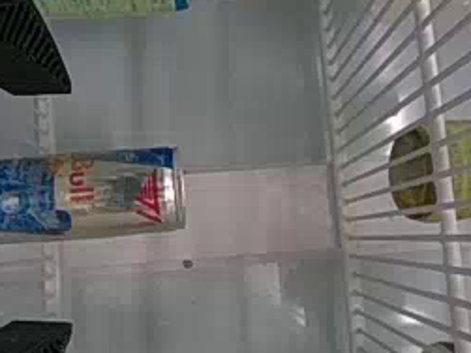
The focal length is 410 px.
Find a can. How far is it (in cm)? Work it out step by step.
Pixel: (74, 196)
Opposite edges: (63, 154), (69, 239)
Size in the image = √((69 − 63)² + (239 − 154)²) = 85 px
Real size ≈ 5.0 cm
Distance = focal length × real size ÷ size in the image = 410 × 5.0 ÷ 85 = 24.1 cm
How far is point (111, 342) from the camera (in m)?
0.40
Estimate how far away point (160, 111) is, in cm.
41.3
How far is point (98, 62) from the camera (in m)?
0.41
